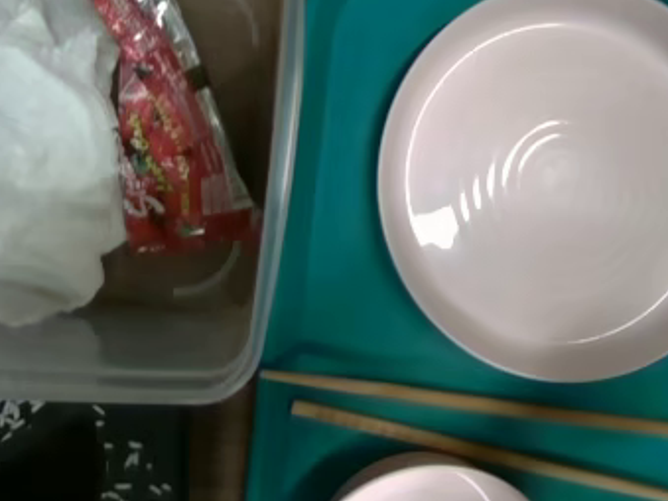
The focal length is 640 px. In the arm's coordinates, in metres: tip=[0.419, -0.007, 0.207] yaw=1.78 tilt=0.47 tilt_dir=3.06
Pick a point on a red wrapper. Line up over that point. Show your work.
Red wrapper: pixel (188, 206)
Where the gripper would land: (343, 287)
Error right in the image ≈ -0.070 m
Error up in the image ≈ 0.038 m
Image right, in the arm's axes = (cos(yaw), sin(yaw)) = (cos(1.78), sin(1.78)) = (-0.208, 0.978)
Image up, in the arm's axes = (-sin(yaw), cos(yaw)) = (-0.978, -0.208)
Move = error right × image right + error up × image up = -0.070 × (-0.208, 0.978) + 0.038 × (-0.978, -0.208) = (-0.023, -0.076) m
Goal = tip + move = (0.419, -0.007) + (-0.023, -0.076) = (0.396, -0.083) m
Distance to move = √((-0.023)² + (-0.076)²) = 0.079 m
Lined up before moving (within 0.02 m)? 0.079 ≥ 0.02, so no
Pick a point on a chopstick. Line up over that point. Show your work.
Chopstick: pixel (452, 401)
Where the gripper would land: (343, 287)
Error right in the image ≈ 0.053 m
Error up in the image ≈ -0.055 m
Image right, in the arm's axes = (cos(yaw), sin(yaw)) = (cos(1.78), sin(1.78)) = (-0.208, 0.978)
Image up, in the arm's axes = (-sin(yaw), cos(yaw)) = (-0.978, -0.208)
Move = error right × image right + error up × image up = 0.053 × (-0.208, 0.978) + (-0.055) × (-0.978, -0.208) = (0.043, 0.063) m
Goal = tip + move = (0.419, -0.007) + (0.043, 0.063) = (0.462, 0.056) m
Distance to move = √(0.043² + 0.063²) = 0.076 m
Lined up before moving (within 0.02 m)? 0.076 ≥ 0.02, so no
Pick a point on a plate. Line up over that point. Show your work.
Plate: pixel (570, 148)
Where the gripper would land: (343, 287)
Error right in the image ≈ 0.110 m
Error up in the image ≈ 0.069 m
Image right, in the arm's axes = (cos(yaw), sin(yaw)) = (cos(1.78), sin(1.78)) = (-0.208, 0.978)
Image up, in the arm's axes = (-sin(yaw), cos(yaw)) = (-0.978, -0.208)
Move = error right × image right + error up × image up = 0.110 × (-0.208, 0.978) + 0.069 × (-0.978, -0.208) = (-0.090, 0.093) m
Goal = tip + move = (0.419, -0.007) + (-0.090, 0.093) = (0.329, 0.086) m
Distance to move = √((-0.090)² + 0.093²) = 0.129 m
Lined up before moving (within 0.02 m)? 0.129 ≥ 0.02, so no
